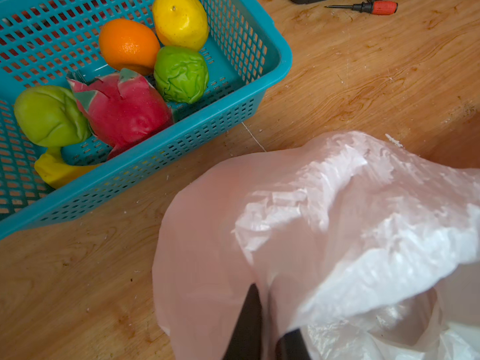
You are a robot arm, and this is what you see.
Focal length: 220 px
Hand placement for shoving the dragon fruit at pixel (126, 111) toward the gripper: left or right side of it, from the camera's view?
Answer: left
From the camera's view, to which side is the gripper displaced from the yellow round fruit at pixel (179, 15), right or left?
Answer: right
